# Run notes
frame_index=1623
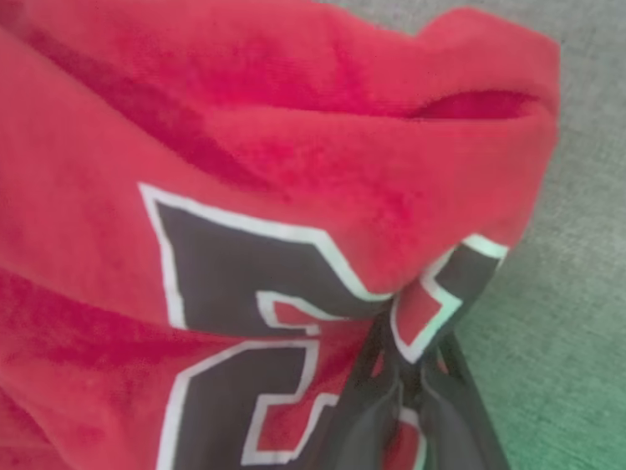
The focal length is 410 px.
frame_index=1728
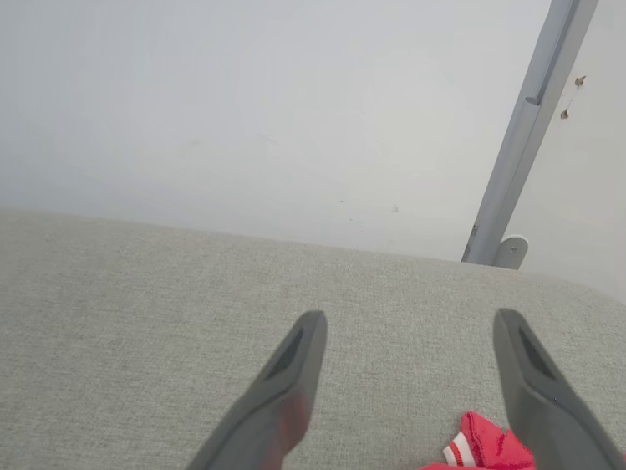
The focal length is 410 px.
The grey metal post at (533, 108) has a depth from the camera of 0.463 m.
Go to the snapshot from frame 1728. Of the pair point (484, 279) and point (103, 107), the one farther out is point (103, 107).
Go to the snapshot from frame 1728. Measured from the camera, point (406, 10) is 0.388 m away.
